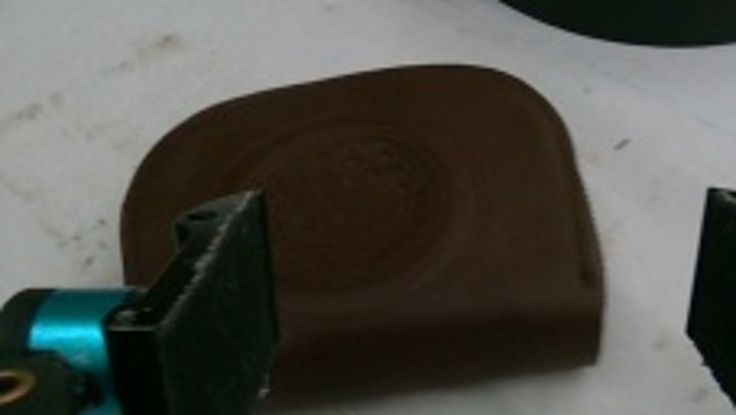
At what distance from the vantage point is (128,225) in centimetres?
16.8

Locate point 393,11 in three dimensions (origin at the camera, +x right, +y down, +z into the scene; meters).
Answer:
(0.010, -0.070, 0.261)

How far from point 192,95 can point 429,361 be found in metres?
0.136

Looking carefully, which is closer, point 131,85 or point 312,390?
point 312,390

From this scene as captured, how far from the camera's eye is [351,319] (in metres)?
0.143

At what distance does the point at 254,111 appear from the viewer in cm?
18.7

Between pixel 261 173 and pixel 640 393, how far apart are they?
0.101 m

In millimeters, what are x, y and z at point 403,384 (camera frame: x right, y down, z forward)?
(8, 39, 151)

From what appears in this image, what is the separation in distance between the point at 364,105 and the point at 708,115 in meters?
0.105

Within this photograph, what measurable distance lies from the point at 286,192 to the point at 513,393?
0.227 ft

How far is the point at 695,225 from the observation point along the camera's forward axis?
0.589ft

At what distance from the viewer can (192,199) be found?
0.168 meters

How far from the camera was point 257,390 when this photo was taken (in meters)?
0.098

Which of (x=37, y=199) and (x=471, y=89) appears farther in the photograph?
(x=37, y=199)

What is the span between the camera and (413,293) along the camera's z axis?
143 mm

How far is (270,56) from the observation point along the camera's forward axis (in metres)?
0.250

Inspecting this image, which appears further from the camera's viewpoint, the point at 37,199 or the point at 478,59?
the point at 478,59

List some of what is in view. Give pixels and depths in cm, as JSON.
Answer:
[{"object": "pouch", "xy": [390, 231], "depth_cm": 15.5}]
